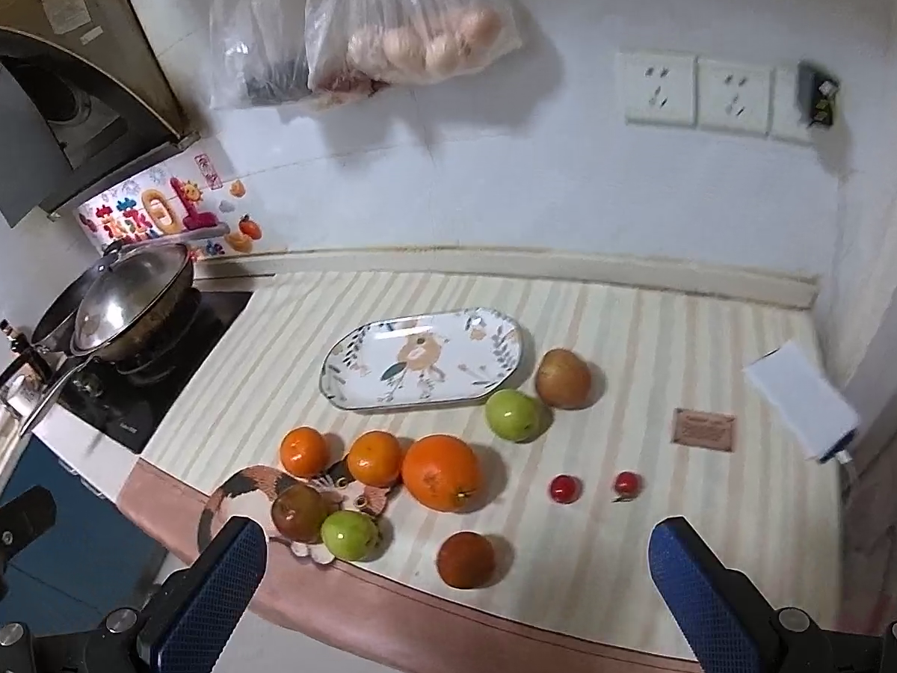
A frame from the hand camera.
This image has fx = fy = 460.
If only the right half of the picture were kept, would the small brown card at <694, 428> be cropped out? no
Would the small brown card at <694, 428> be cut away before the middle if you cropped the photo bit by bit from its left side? no
